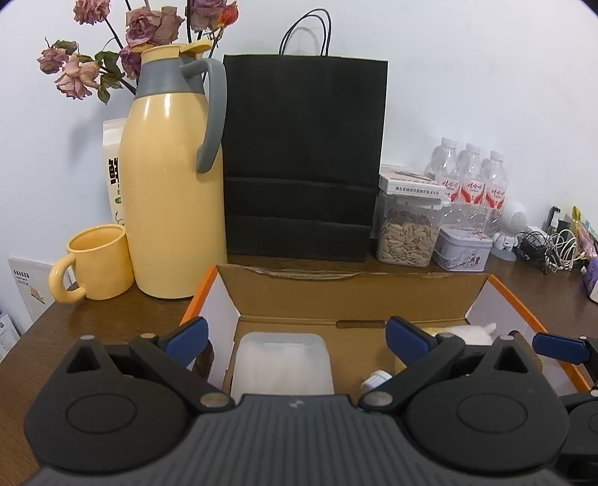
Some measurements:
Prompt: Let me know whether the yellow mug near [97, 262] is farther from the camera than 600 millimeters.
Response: Nope

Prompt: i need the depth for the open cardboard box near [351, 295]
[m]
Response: ~0.294 meters

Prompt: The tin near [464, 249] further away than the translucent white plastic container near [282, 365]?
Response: Yep

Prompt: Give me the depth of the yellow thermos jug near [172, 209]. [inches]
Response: ~11.4 inches

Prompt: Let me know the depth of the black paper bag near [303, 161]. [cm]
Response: ~40.7 centimeters

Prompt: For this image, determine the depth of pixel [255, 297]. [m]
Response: ~0.294 meters

